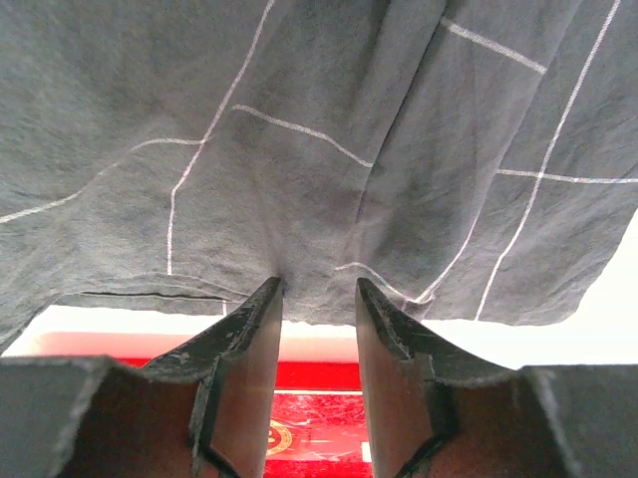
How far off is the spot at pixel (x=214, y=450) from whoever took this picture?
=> approximately 6.1 centimeters
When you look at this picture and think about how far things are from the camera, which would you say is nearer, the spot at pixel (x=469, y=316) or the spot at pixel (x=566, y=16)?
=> the spot at pixel (x=566, y=16)
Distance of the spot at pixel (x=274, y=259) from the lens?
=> approximately 13.8 centimeters
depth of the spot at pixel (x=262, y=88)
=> approximately 10.4 centimeters
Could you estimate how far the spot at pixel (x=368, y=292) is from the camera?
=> approximately 12.3 centimeters
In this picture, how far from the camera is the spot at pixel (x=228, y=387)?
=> approximately 6.1 centimeters
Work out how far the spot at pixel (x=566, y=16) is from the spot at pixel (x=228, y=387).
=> approximately 11.4 centimeters
